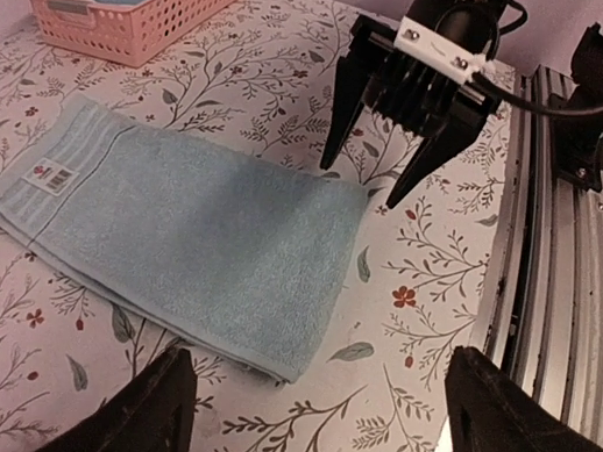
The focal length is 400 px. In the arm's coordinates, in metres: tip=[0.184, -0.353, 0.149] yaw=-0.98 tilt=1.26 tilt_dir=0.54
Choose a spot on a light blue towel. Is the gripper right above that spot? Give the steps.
Light blue towel: at (221, 244)
Spot straight below the gripper: (283, 438)
Offset right in the picture ≈ -0.050 m
Offset up in the picture ≈ 0.124 m
Picture right, in the arm's axes = (cos(yaw), sin(yaw)) = (cos(-0.98), sin(-0.98)) = (0.557, -0.830)
Picture up, in the arm's axes = (-sin(yaw), cos(yaw)) = (0.830, 0.557)
Move = offset right × picture right + offset up × picture up = -0.050 × (0.557, -0.830) + 0.124 × (0.830, 0.557) = (0.075, 0.111) m
New position = tip + move = (0.184, -0.353) + (0.075, 0.111) = (0.259, -0.242) m
Length of the move = √(0.075² + 0.111²) = 0.134 m
Lined up (within 0.02 m)? 0.134 ≥ 0.02, so no
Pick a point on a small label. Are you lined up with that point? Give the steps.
Small label: at (50, 176)
Spot straight below the gripper: (283, 438)
Offset right in the picture ≈ -0.208 m
Offset up in the picture ≈ 0.164 m
Picture right, in the arm's axes = (cos(yaw), sin(yaw)) = (cos(-0.98), sin(-0.98)) = (0.557, -0.830)
Picture up, in the arm's axes = (-sin(yaw), cos(yaw)) = (0.830, 0.557)
Move = offset right × picture right + offset up × picture up = -0.208 × (0.557, -0.830) + 0.164 × (0.830, 0.557) = (0.020, 0.264) m
New position = tip + move = (0.184, -0.353) + (0.020, 0.264) = (0.204, -0.089) m
Length of the move = √(0.020² + 0.264²) = 0.265 m
Lined up (within 0.02 m)? 0.265 ≥ 0.02, so no
